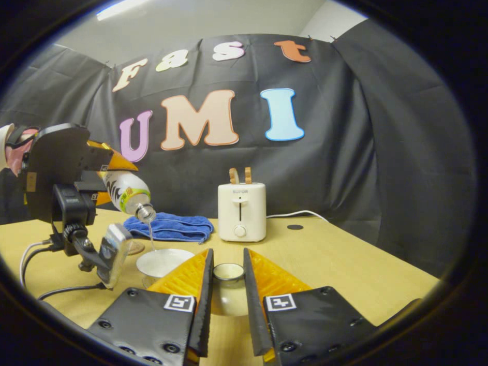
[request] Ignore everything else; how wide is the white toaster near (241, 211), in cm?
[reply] about 12.9cm
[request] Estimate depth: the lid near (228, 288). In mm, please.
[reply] about 102mm
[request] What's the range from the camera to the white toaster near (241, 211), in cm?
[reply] about 42.5cm
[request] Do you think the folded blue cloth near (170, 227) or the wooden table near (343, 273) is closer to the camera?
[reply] the wooden table
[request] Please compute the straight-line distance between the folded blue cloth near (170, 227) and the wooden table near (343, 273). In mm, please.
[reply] about 473mm
